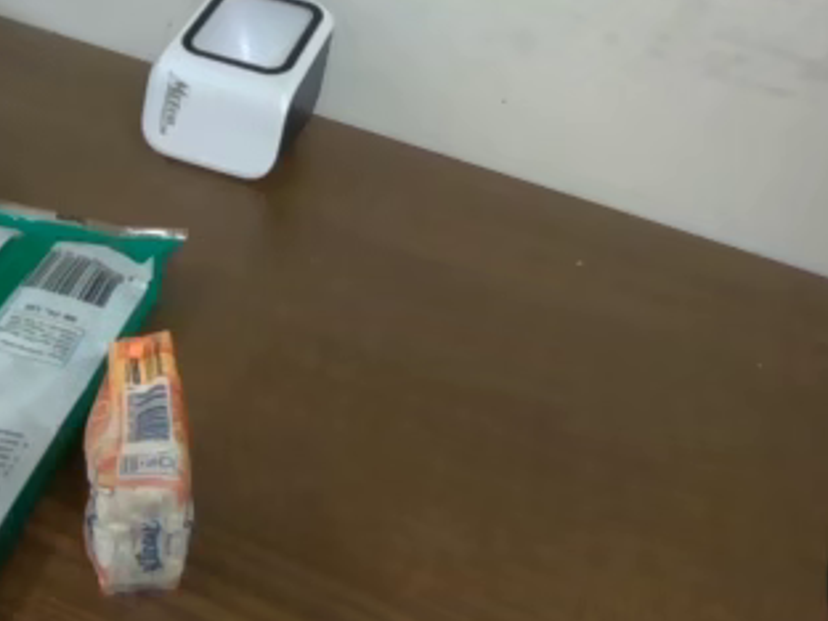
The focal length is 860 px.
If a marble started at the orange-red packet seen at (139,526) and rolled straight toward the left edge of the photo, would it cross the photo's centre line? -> no
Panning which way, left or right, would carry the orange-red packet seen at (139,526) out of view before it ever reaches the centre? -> right
